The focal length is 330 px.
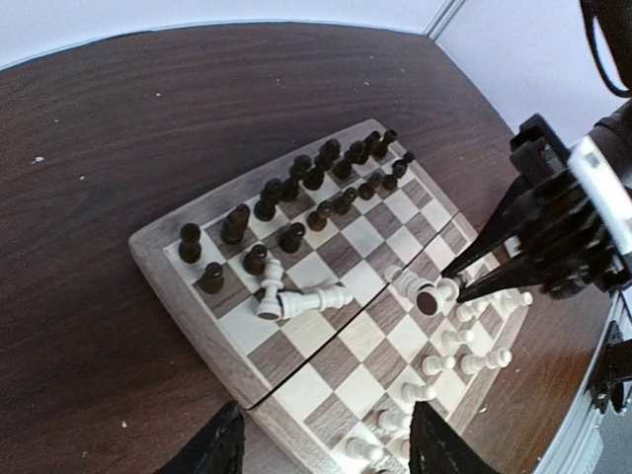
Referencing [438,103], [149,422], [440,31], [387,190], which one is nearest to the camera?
[149,422]

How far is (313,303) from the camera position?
0.23 m

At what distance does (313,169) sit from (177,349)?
0.556 ft

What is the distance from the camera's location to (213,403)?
206 mm

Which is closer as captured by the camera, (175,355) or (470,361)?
(175,355)

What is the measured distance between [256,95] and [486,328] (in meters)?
0.35

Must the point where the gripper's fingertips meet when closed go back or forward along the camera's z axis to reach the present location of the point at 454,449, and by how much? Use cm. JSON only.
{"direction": "back", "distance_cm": 2.9}

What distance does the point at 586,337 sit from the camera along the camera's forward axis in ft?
1.34

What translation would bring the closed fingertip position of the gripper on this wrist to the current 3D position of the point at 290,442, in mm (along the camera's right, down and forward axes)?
(-23, 75, 97)

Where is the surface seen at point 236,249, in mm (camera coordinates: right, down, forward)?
(-64, 2, 234)

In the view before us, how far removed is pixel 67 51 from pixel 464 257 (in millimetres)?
469

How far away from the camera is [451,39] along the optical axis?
2.120ft

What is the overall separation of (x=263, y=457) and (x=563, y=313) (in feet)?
1.47

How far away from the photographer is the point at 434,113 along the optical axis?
468mm

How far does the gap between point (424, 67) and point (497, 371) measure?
519mm

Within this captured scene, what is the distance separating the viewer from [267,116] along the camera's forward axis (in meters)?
0.33

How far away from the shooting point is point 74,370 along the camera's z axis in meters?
0.17

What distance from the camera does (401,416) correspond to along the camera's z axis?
0.733 feet

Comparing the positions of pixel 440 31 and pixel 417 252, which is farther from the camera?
pixel 440 31

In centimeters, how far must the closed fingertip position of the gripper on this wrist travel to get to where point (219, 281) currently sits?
13.3

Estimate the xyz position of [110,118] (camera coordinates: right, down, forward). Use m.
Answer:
(-0.209, -0.125, 0.261)

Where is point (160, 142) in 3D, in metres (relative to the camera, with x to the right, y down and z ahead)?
(-0.152, -0.096, 0.272)

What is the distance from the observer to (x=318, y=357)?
22.3 centimetres

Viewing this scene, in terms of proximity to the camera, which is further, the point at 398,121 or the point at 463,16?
the point at 463,16

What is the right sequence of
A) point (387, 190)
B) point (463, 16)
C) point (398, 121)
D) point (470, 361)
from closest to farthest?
point (470, 361), point (387, 190), point (398, 121), point (463, 16)

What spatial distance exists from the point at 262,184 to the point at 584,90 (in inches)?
25.16

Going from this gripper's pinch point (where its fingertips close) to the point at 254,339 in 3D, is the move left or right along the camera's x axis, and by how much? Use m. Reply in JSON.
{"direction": "left", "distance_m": 0.048}
